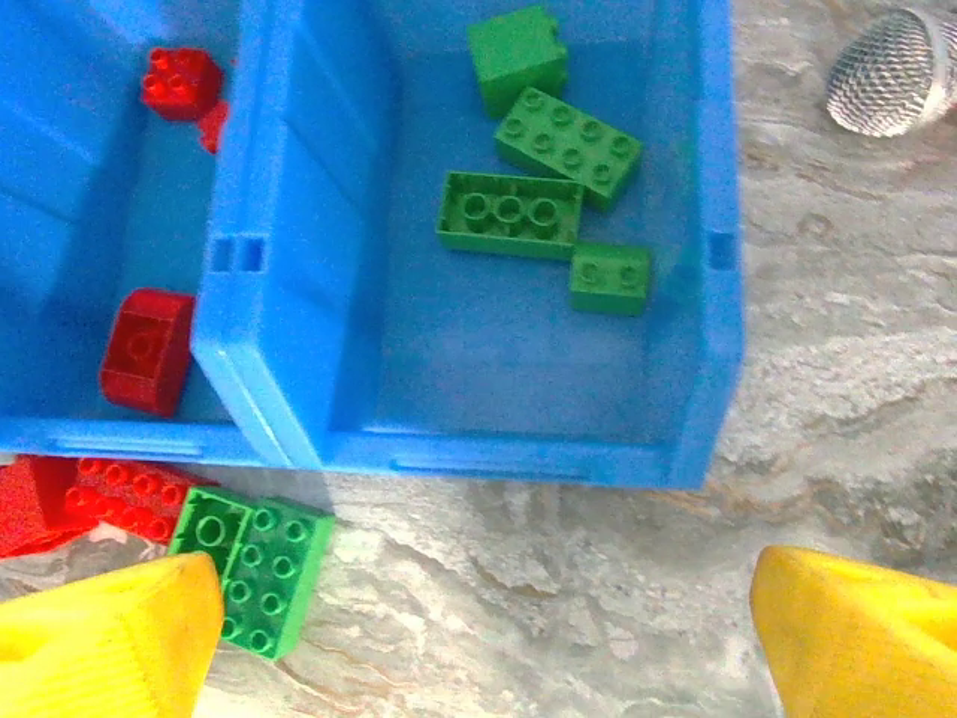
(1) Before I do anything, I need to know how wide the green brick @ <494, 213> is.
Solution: 1.4 in.
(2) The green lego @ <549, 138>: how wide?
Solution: 1.3 in.
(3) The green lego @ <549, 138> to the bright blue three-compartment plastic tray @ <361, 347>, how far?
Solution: 5.1 in.
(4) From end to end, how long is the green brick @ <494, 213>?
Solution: 2.5 in.
